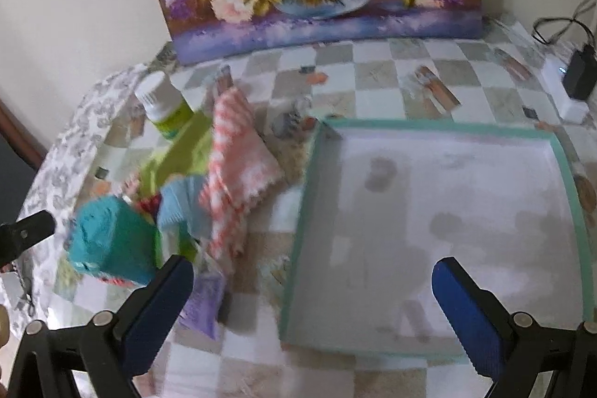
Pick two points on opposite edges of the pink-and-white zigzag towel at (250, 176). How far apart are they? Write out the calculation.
Physical size ~ 7.4 cm
Endpoints: (208, 170), (279, 181)
Apparent size = sqrt((279 - 208)**2 + (181 - 170)**2) = 72 px
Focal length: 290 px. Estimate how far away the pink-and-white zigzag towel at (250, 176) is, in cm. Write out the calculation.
Depth = focal length * physical size / apparent size = 290 * 7.4 / 72 = 29.8 cm
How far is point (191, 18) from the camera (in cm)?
46.1
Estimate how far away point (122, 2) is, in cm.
49.4
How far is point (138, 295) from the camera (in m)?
0.07
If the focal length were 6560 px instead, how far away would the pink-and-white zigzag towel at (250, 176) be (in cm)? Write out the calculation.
Depth = focal length * physical size / apparent size = 6560 * 7.4 / 72 = 674.2 cm
